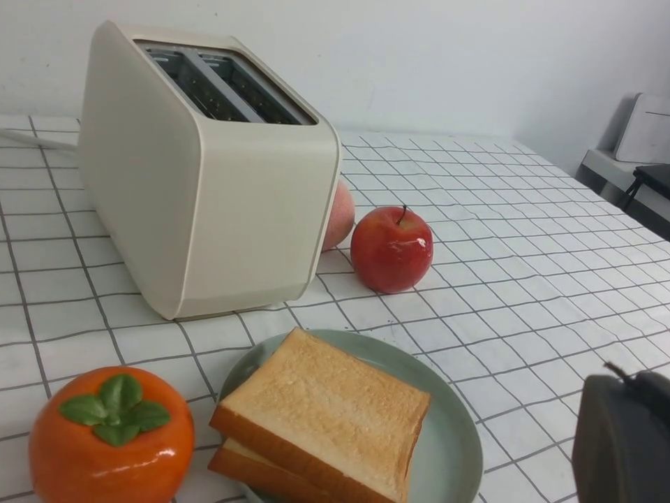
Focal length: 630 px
Input: farther from camera: the point at <579, 334> or the point at <222, 48>?
Output: The point at <579, 334>
Input: The point at <132, 26> — depth?
Output: About 51.9 centimeters
Input: How far are the point at <512, 395> and the point at <132, 26> from each other?
Output: About 43.1 centimeters
